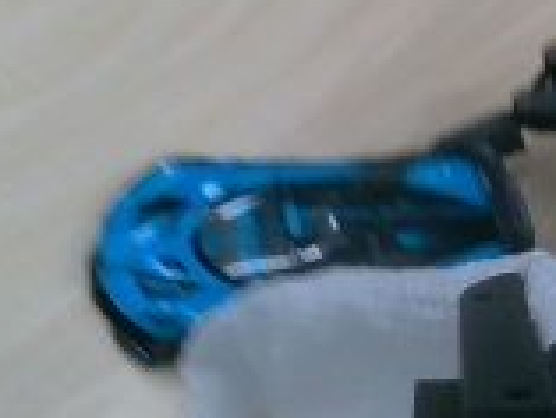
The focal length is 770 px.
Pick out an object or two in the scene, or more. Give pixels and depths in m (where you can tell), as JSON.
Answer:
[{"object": "white cloth", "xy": [355, 373]}, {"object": "blue toy racing car", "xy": [302, 217], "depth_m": 0.266}]

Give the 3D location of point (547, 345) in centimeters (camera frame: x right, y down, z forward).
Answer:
(3.3, 1.7, 9.0)

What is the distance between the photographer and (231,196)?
0.27 metres

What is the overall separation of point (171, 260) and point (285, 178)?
0.160 ft

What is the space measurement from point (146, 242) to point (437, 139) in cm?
11.7

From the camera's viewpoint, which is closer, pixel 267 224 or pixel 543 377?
pixel 543 377

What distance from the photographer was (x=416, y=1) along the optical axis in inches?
14.76

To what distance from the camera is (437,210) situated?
27.6cm

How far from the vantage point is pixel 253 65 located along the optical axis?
336mm

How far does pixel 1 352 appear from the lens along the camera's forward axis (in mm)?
258

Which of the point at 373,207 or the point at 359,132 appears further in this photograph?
the point at 359,132

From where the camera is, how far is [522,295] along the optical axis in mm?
106

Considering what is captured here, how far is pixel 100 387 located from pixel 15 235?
0.200 feet

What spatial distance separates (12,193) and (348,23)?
162 millimetres

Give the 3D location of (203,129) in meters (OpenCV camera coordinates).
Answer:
(-0.027, -0.030, 0.316)

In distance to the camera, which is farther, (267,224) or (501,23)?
(501,23)

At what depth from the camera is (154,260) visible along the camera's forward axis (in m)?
0.26

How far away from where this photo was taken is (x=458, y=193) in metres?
0.28
